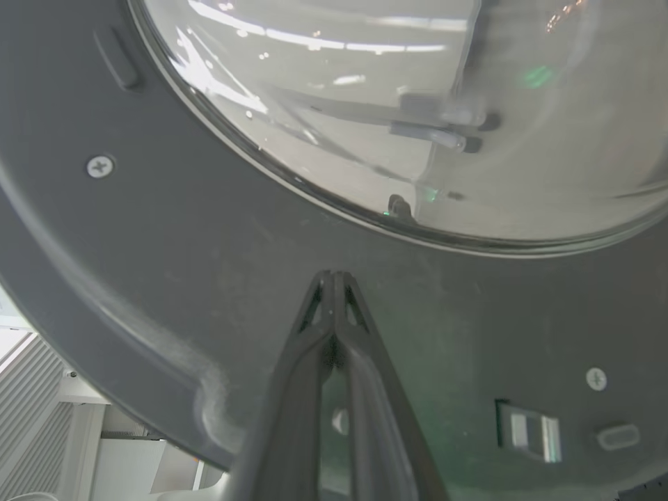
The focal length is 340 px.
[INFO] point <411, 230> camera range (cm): 11.8
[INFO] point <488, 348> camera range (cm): 10.5
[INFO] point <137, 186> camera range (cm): 10.1
